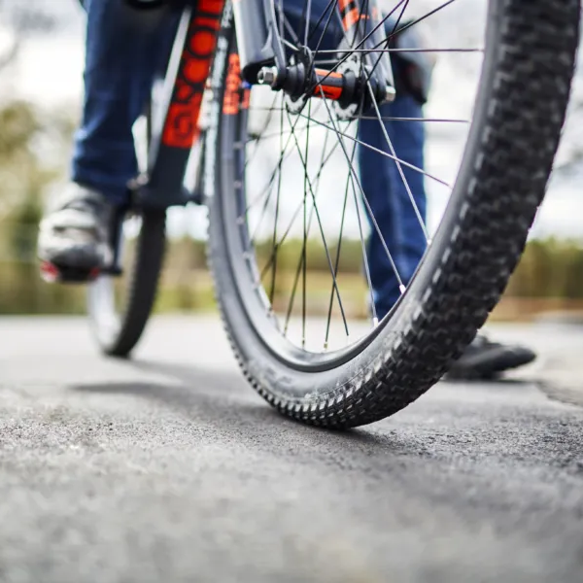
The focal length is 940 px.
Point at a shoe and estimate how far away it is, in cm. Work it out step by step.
Location: (76, 237)
Edge pixels: (61, 282), (90, 189)
Apparent size = sqrt((90 - 61)^2 + (282 - 189)^2) = 97 px
True size ≈ 13.5 cm
Distance = focal length * true size / apparent size = 940 * 13.5 / 97 = 130.8 cm
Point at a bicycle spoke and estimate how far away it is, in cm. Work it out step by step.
Location: (321, 228)
Edge pixels: (309, 104), (346, 327)
Apparent size = sqrt((346 - 309)^2 + (327 - 104)^2) = 226 px
True size ≈ 24.9 cm
Distance = focal length * true size / apparent size = 940 * 24.9 / 226 = 103.6 cm
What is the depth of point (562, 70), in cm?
74.7
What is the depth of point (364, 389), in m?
0.844
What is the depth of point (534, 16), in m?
0.745
